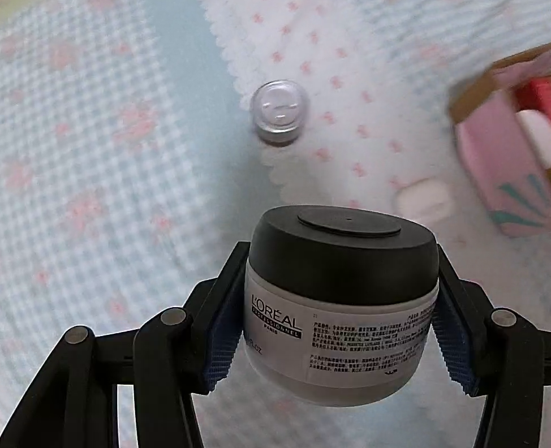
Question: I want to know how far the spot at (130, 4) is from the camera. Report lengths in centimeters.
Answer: Around 34.8 cm.

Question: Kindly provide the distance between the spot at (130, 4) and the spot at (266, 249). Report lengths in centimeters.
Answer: I get 41.9 cm.

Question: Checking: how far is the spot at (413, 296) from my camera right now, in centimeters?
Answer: 8.2 cm or so.

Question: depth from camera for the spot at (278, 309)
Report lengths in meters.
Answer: That's 0.084 m.

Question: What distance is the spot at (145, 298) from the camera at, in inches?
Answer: Looks like 12.2 in.

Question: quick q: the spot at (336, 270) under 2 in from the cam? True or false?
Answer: false

